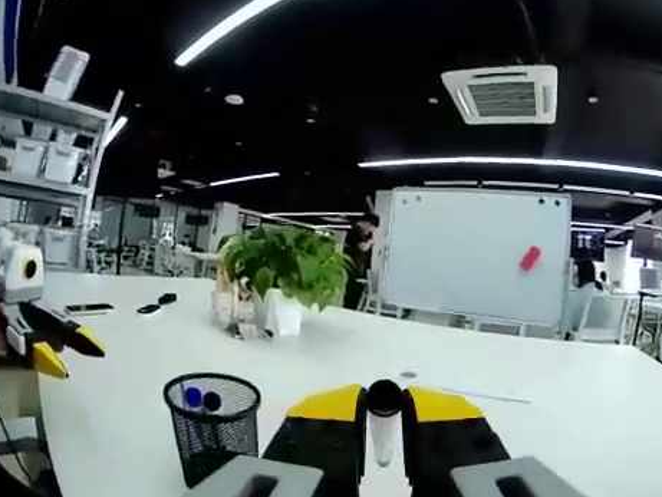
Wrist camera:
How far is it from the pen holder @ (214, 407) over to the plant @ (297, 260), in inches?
22.3
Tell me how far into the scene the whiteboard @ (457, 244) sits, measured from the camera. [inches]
55.3
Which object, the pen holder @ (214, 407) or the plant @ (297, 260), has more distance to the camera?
plant
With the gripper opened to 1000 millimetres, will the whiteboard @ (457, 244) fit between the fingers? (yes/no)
yes
